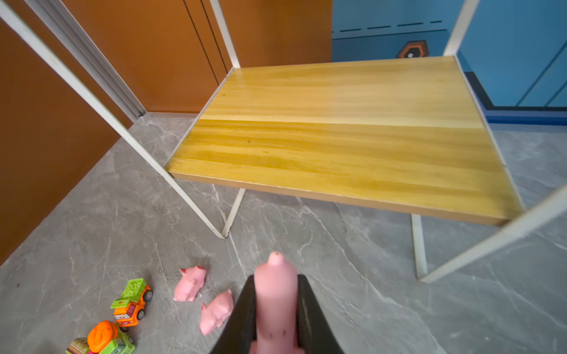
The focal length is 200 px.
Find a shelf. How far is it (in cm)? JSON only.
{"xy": [337, 138], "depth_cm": 18.9}
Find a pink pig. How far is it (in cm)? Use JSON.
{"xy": [276, 306], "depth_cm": 7.8}
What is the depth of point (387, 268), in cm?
26.1
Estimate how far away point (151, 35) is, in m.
0.450
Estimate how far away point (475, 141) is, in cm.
15.9
